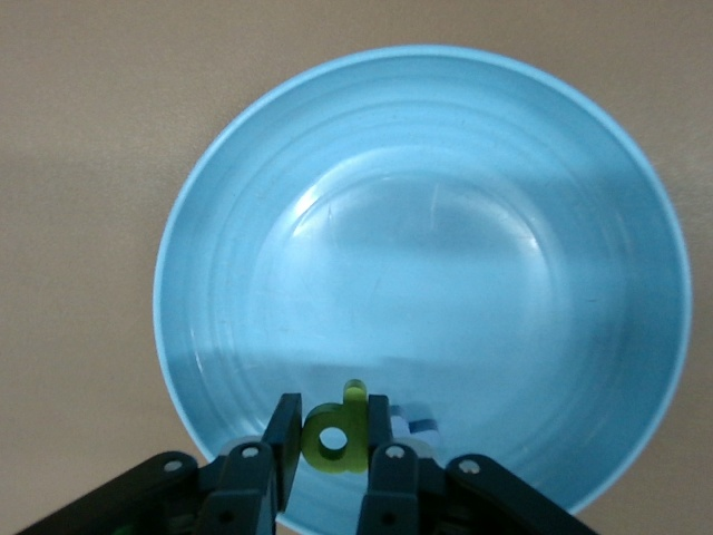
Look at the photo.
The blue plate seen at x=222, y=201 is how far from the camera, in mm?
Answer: ~167 millimeters
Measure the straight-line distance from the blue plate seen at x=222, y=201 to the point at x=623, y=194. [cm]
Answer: ~14.9 centimeters
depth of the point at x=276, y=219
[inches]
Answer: ~7.0 inches
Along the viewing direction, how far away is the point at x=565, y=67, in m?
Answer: ~0.166 meters
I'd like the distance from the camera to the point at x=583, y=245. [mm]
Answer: ~170 millimeters
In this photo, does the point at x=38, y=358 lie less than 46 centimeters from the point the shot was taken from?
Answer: yes
